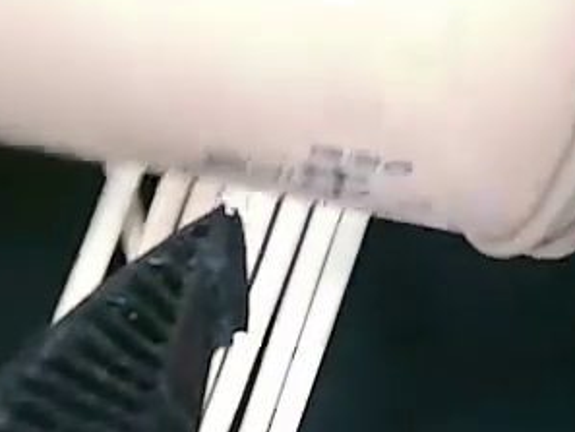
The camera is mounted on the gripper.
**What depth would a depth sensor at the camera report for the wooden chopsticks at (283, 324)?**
I'd say 19.1cm.

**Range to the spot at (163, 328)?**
Estimated at 11.0cm.

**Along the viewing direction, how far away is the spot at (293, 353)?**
It's 19.6cm away.

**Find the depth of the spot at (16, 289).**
It's roughly 18.2cm from the lens.

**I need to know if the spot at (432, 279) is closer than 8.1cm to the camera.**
Nope.

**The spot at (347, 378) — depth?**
Maybe 20.0cm.

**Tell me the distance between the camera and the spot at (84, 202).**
Somewhere near 17.7cm.

